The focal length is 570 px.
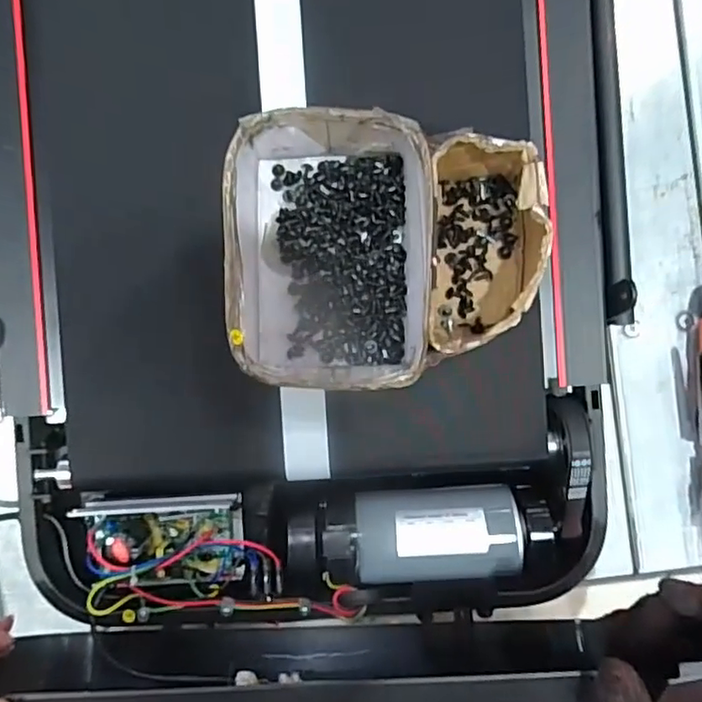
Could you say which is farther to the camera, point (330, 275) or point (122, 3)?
point (122, 3)

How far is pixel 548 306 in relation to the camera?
1.475 ft

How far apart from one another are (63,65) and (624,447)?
60.5 centimetres

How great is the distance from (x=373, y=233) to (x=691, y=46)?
355 mm

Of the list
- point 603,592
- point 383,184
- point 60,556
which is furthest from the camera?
point 603,592

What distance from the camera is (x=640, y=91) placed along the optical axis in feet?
1.720

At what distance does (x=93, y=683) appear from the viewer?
17.22 inches

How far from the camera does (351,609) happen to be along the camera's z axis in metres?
0.450

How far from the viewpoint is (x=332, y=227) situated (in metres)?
0.444

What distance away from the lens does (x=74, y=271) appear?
0.468m

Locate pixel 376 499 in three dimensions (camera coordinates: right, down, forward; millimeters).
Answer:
(21, 123, 477)

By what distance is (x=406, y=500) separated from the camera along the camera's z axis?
478 millimetres

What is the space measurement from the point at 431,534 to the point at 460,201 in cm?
26.2

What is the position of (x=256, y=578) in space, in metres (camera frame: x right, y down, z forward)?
(-0.081, 0.194, 0.488)

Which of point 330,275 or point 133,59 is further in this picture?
point 133,59

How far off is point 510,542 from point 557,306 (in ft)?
0.622

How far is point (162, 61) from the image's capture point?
1.795 feet

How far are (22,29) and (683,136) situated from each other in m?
0.579

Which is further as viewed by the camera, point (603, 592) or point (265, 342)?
point (603, 592)

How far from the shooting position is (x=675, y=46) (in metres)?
0.522

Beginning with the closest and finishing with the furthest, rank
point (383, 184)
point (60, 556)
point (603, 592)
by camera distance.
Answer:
point (383, 184)
point (60, 556)
point (603, 592)

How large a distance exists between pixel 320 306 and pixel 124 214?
0.715ft

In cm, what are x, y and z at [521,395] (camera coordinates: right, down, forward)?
(13.8, 3.6, 46.4)
